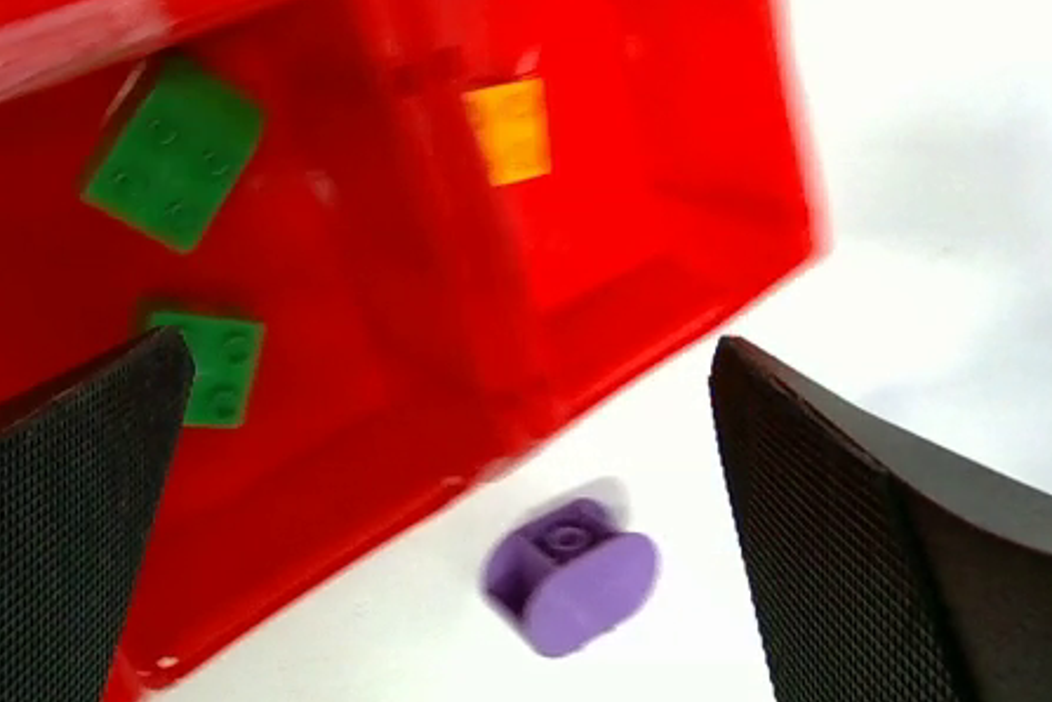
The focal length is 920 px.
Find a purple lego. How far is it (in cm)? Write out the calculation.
Position in the image: (566, 578)
Edges: (508, 617), (633, 533)
Size in the image = √((633 − 508)² + (617 − 533)²) = 151 px
Real size ≈ 5.6 cm
Depth = focal length × real size ÷ size in the image = 920 × 5.6 ÷ 151 = 34.1 cm
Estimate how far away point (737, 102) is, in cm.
29.0
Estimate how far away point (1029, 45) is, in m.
0.479
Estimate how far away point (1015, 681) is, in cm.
6.3
